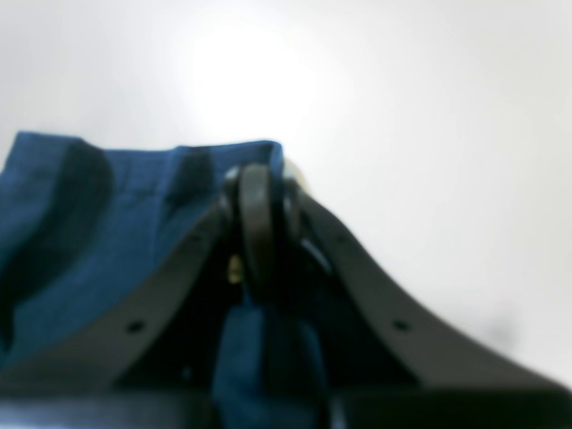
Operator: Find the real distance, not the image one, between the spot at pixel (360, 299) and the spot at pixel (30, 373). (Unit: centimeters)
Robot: Somewhere around 5.5 cm.
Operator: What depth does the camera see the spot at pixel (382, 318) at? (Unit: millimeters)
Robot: It's about 59 mm away.
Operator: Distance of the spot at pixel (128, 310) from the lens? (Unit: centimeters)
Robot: Depth: 5.9 cm.
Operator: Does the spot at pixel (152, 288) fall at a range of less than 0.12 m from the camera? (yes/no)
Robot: Yes.
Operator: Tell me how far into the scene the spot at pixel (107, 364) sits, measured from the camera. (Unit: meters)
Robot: Depth: 0.046 m.
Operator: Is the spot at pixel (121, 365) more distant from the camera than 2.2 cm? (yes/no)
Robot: Yes.
